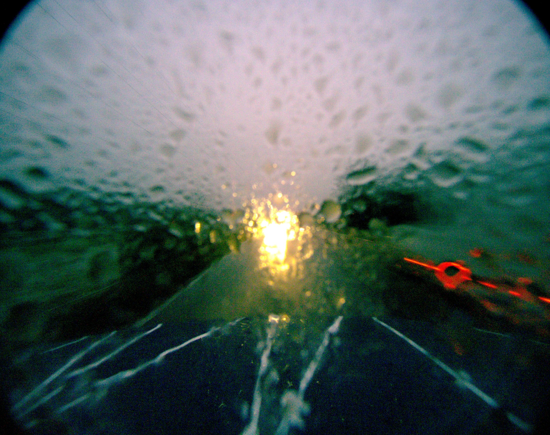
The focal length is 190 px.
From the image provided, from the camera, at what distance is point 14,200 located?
78.8 metres

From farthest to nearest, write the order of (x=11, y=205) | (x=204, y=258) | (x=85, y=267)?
(x=11, y=205)
(x=85, y=267)
(x=204, y=258)

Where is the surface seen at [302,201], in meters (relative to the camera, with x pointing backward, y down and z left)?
(-2.57, -0.24, -0.35)

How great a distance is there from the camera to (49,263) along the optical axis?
2276 centimetres

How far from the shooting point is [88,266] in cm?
2126

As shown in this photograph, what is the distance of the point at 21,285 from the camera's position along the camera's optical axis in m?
15.1

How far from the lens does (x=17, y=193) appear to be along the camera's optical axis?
7458 cm

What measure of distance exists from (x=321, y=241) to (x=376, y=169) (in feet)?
86.8

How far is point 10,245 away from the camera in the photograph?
3791 centimetres

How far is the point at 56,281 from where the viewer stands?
633 inches

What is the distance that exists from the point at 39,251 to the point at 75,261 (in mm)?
14866

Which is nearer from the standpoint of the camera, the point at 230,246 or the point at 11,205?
the point at 230,246

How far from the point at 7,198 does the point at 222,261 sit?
126924 mm

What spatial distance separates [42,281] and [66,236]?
52157mm

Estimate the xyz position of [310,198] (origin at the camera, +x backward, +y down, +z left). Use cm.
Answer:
(-237, -25, -42)

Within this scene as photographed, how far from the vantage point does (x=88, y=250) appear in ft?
103

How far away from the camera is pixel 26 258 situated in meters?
25.5

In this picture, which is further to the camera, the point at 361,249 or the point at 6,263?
the point at 6,263

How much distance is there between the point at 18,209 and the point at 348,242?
129m

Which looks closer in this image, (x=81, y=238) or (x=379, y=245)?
(x=379, y=245)

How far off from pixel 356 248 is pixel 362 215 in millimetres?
16338

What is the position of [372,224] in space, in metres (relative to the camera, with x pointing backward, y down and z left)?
(-21.15, 0.55, -10.52)

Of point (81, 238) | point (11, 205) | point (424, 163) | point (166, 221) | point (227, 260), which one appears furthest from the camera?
point (11, 205)
